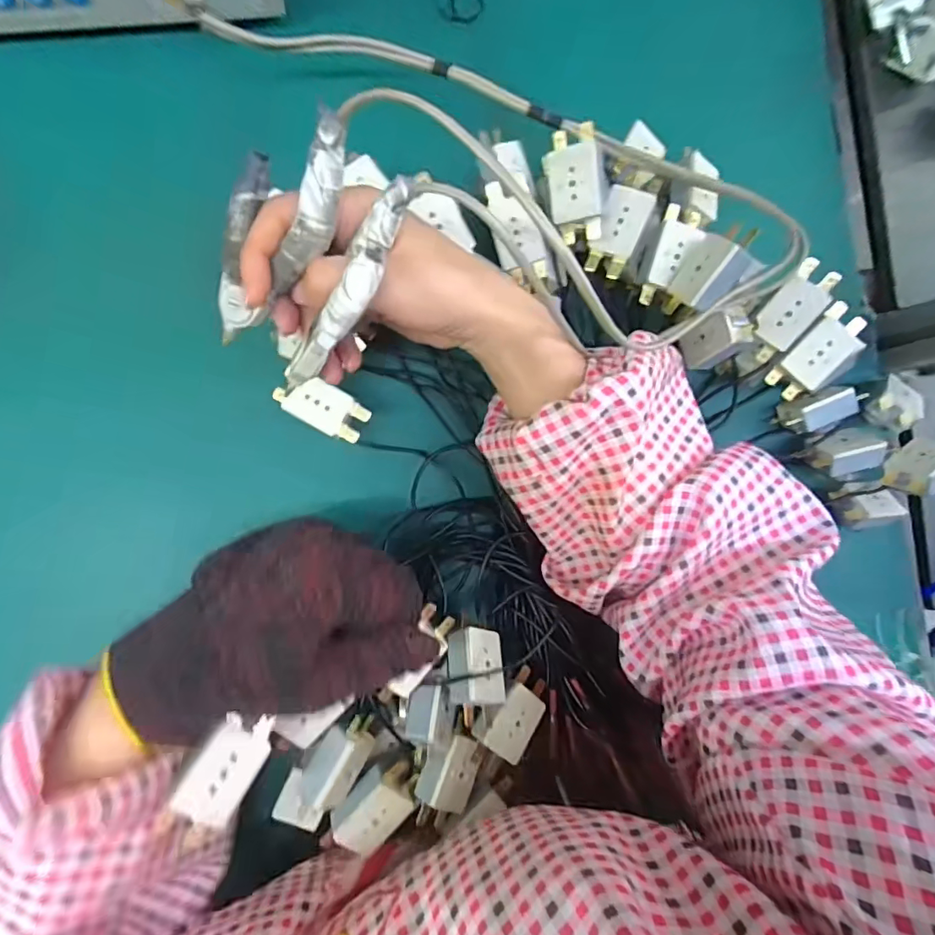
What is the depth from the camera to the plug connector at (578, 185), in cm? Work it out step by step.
Edges: (568, 132), (586, 242)
Actual size across the view ≈ 6.3 cm
Size in pixels = √((586 - 568)² + (242 - 132)²) = 111 px
Focal length ≈ 520 px
Depth = focal length × actual size / size in pixels = 520 × 6.3 / 111 = 29.5 cm
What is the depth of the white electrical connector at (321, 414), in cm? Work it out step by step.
Edges: (274, 389), (359, 437)
Actual size across the view ≈ 6.0 cm
Size in pixels = √((359 - 274)² + (437 - 389)²) = 98 px
Depth = focal length × actual size / size in pixels = 520 × 6.0 / 98 = 31.8 cm
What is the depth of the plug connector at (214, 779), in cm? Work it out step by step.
Edges: (264, 716), (199, 827)
Actual size across the view ≈ 6.1 cm
Size in pixels = √((264 - 199)² + (827 - 716)²) = 129 px
Depth = focal length × actual size / size in pixels = 520 × 6.1 / 129 = 24.6 cm
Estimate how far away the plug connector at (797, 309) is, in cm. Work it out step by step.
Edges: (840, 275), (761, 360)
Actual size across the view ≈ 7.1 cm
Size in pixels = √((840 - 761)² + (360 - 275)²) = 116 px
Depth = focal length × actual size / size in pixels = 520 × 7.1 / 116 = 31.8 cm
